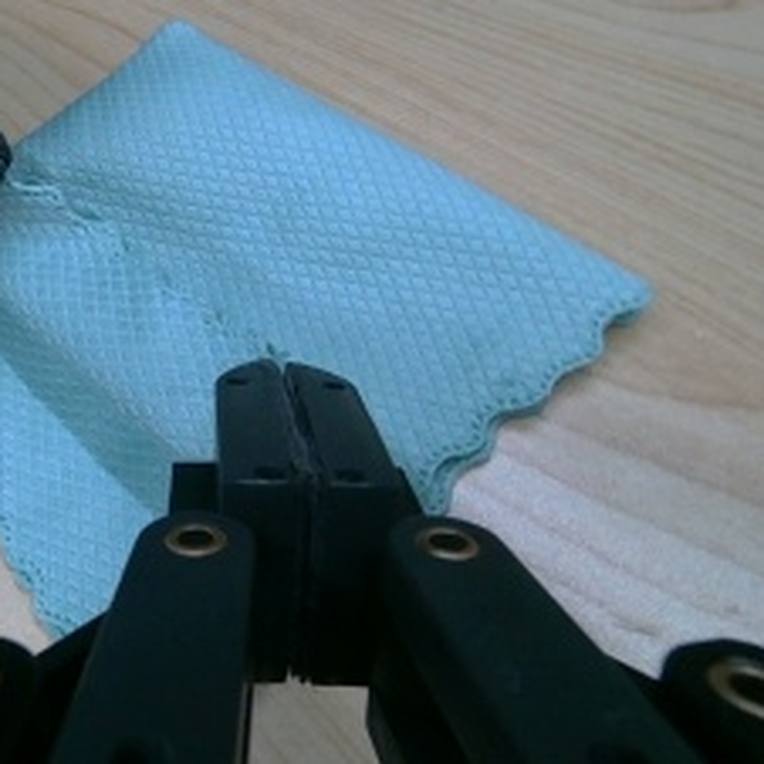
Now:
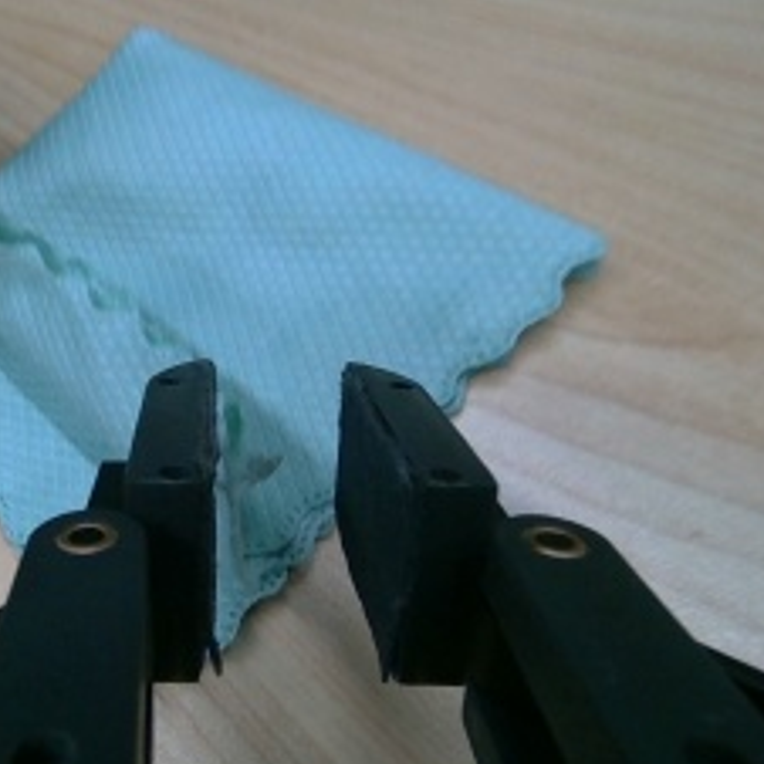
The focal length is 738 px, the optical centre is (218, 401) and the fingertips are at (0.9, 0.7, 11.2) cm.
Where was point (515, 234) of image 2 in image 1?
[558, 274]
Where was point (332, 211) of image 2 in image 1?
[367, 231]
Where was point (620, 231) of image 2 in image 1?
[664, 277]
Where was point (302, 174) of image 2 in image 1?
[338, 189]
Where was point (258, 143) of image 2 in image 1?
[294, 152]
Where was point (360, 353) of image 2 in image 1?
[387, 388]
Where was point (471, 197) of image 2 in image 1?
[513, 231]
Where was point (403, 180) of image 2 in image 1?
[444, 206]
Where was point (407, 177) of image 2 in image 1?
[448, 203]
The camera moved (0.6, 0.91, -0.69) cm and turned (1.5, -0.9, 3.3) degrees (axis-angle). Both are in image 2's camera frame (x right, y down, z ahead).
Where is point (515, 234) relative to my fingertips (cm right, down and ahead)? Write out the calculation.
Match in image 1: (558, 274)
Lens distortion: small
With the camera's turn undone = (558, 274) rotated by (-1.5, 0.9, -3.3) degrees = (563, 273)
Disparity in x = 563 - 515 = 48 px
Pixels from centre = 563 - 218 = 345 px
Depth = (focal length × move right - pixels from centre × move ahead) / disparity = (738 × 0.6 - 345 × (-0.69)) / 48 = (442.8 - (-238.05)) / 48 = 680.85 / 48 = 14.2 cm
Right of the camera = (x - centre x) × depth / focal length = (515 - 218) × 14.2 / 738 = 5.7 cm
Down from the camera = (y - centre y) × depth / focal length = (234 - 401) × 14.2 / 738 = -3.2 cm
Offset = (right, down, depth) - fingertips = (5.7, -3.2, 14.2) - (0.9, 0.7, 11.2) = (4.8, -3.9, 3.0) cm
Is that point where the fingertips would close? no
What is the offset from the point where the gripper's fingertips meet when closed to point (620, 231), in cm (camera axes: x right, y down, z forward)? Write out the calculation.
Match in image 1: (664, 277)
Lens distortion: small
With the camera's turn undone = (664, 277) rotated by (-1.5, 0.9, -3.3) degrees = (671, 270)
Disparity in x = 671 - 620 = 51 px
Pixels from centre = 671 - 218 = 453 px
Depth = (focal length × move right - pixels from centre × move ahead) / disparity = (738 × 0.6 - 453 × (-0.69)) / 51 = (442.8 - (-312.57)) / 51 = 755.37 / 51 = 14.8 cm
Right of the camera = (x - centre x) × depth / focal length = (620 - 218) × 14.8 / 738 = 8.1 cm
Down from the camera = (y - centre y) × depth / focal length = (231 - 401) × 14.8 / 738 = -3.4 cm
Offset = (right, down, depth) - fingertips = (8.1, -3.4, 14.8) - (0.9, 0.7, 11.2) = (7.2, -4.1, 3.6) cm
Is that point where the fingertips would close? no
